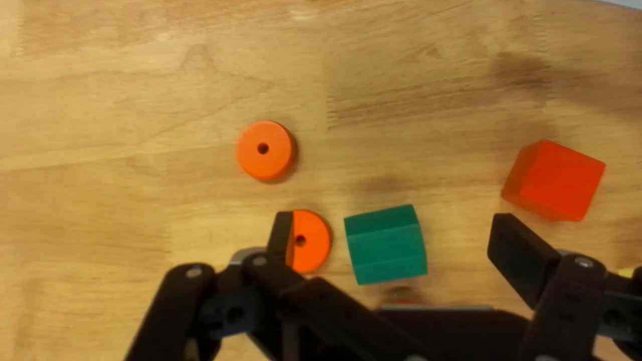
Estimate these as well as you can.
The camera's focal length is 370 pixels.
Please report the distance between the lens and the spot at <405, 23>. I need it in centimeters. Tell me briefly.
Looks like 23.2 cm.
Depth to the orange disc at pixel <314, 240>, please. I need it in centimeters. Tell me briefly.
Estimated at 21.5 cm.
Am I right that the red cube at pixel <556, 180> is closer to the camera than the spot at <523, 286>, or not? (Y/N)
N
Along the viewing direction, how far away is the spot at <65, 201>? I need it in centimeters. Tell me briefly.
It's 25.1 cm away.
Which is more close to camera, the spot at <307, 155> or the green block at pixel <386, 245>? Tell me briefly.
That would be the green block at pixel <386, 245>.
Tell me if the spot at <390, 249> is farther away than the spot at <163, 179>. (Y/N)
N
In the actual world, the orange disc at pixel <314, 240> is how far from the green block at pixel <386, 245>? I need it in centimeters. Tell me briefly.
They're about 4.7 cm apart.
Let me know the depth of the spot at <33, 74>. I need it in centimeters. Tell me briefly.
It's about 26.3 cm away.
